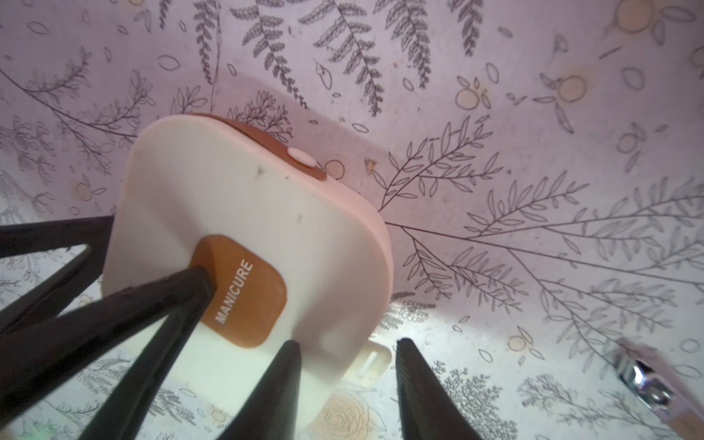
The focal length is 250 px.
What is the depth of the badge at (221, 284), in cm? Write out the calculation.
True span: about 4.0 cm
Opposite edges: (189, 263), (276, 321)
Apparent span = sqrt((276 - 189)^2 + (321 - 263)^2) = 105 px
Depth = focal length * true span / apparent span = 250 * 4.0 / 105 = 9.5 cm
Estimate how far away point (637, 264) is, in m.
0.095
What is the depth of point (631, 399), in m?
0.107
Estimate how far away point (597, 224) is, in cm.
9.4
